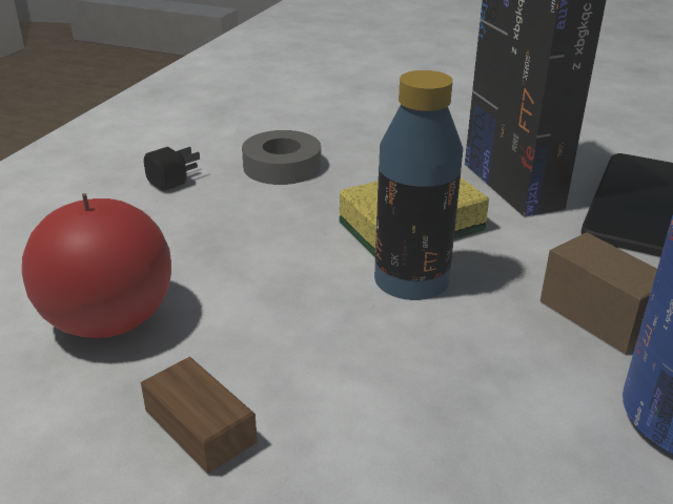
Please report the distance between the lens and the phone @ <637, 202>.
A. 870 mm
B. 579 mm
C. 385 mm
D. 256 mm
B
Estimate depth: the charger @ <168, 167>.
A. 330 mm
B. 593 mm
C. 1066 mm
B
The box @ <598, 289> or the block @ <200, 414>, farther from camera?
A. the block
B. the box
B
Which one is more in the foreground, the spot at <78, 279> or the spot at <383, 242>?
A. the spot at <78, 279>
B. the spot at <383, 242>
A
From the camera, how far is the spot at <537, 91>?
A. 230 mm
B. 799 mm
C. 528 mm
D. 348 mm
C
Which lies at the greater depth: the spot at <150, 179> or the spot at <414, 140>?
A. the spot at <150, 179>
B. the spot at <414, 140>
A
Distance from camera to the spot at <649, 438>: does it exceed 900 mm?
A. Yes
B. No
B
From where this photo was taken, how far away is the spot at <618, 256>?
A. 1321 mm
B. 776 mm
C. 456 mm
C
